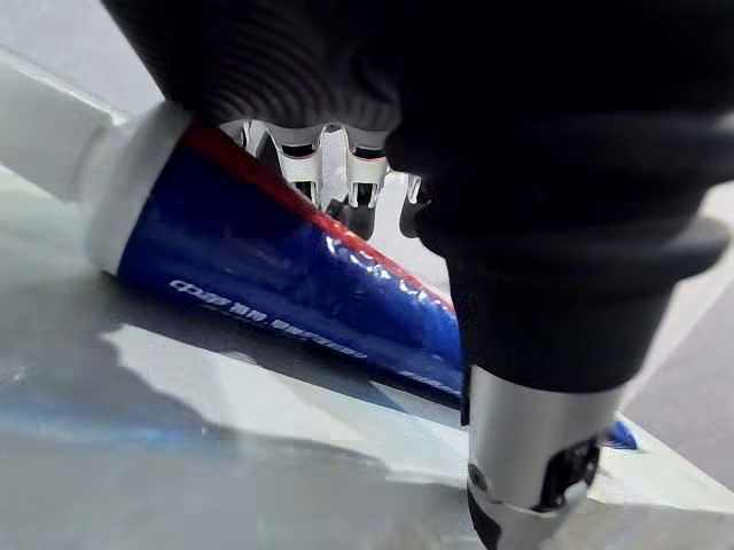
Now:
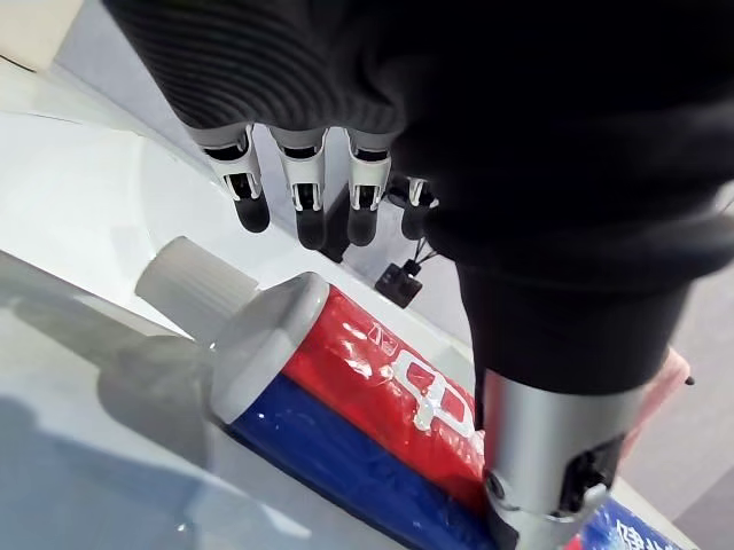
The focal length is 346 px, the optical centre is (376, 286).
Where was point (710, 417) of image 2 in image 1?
hidden
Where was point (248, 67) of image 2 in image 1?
on the gripper
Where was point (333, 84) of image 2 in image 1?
on the gripper
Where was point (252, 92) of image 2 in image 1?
on the gripper
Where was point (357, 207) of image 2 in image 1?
on the gripper
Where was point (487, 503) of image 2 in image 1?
on the gripper
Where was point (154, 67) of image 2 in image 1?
on the gripper
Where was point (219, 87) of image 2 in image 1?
on the gripper
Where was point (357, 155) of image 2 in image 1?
on the gripper
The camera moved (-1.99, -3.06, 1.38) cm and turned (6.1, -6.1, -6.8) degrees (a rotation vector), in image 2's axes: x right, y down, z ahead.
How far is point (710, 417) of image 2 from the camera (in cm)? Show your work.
Same point in image 1: hidden, so can't triangulate
Depth ≈ 73.7 cm
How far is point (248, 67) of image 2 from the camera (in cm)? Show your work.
Same point in image 1: it moves with the camera, so can't triangulate
Depth ≈ 6.0 cm
